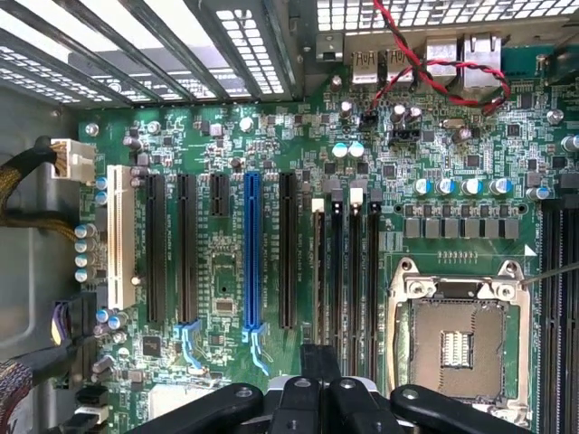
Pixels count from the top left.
In this photo, of the processor socket at (457, 348) and pixel (21, 75), the more distant one is the processor socket at (457, 348).
A straight line from pixel (308, 295) to the processor socket at (457, 348) would be 8.9 centimetres long.
In this image, the depth of pixel (256, 310) is roughly 20.6 centimetres.
The distance from the camera to pixel (513, 189) is 19.5 centimetres.
Measured from the camera, pixel (168, 191) is 22.0 centimetres away.
The actual distance between pixel (339, 272) and pixel (97, 171) is close to 16.4 centimetres.
Going straight from pixel (513, 189) to pixel (21, 75) covers 26.1 centimetres.
